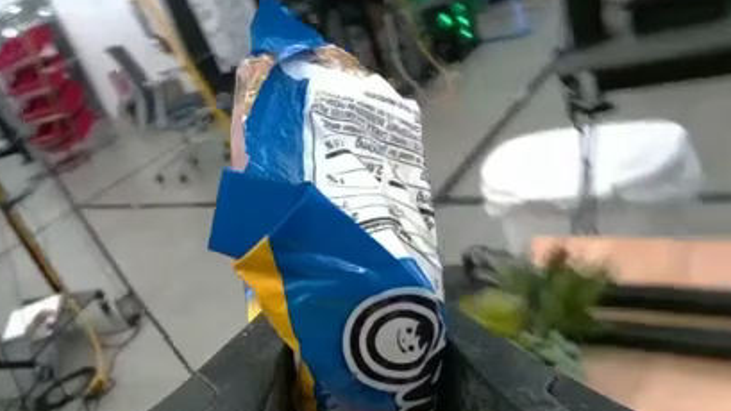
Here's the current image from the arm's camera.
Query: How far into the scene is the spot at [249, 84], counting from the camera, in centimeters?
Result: 10.3 centimeters.
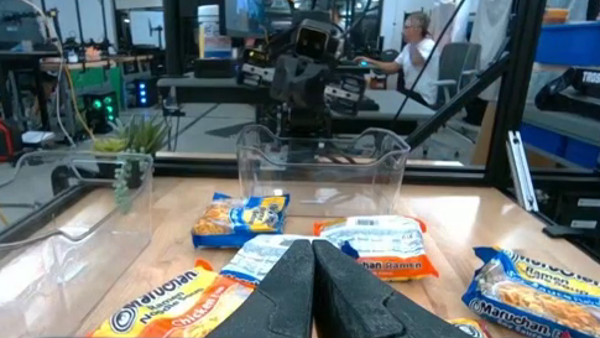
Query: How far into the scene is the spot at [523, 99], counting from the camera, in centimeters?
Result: 71.4 centimeters.
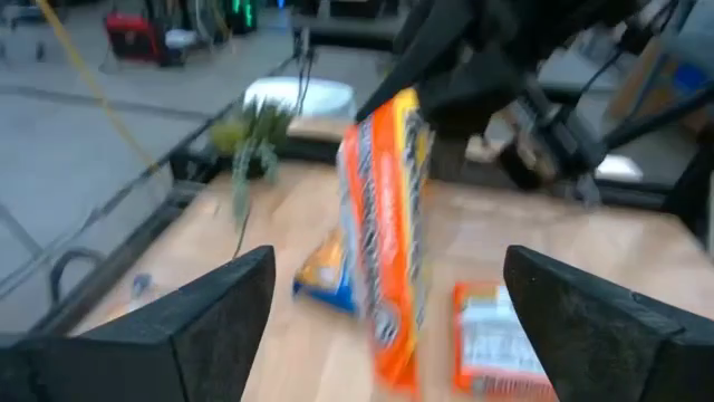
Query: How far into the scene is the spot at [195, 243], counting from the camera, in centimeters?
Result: 45.0 centimeters.
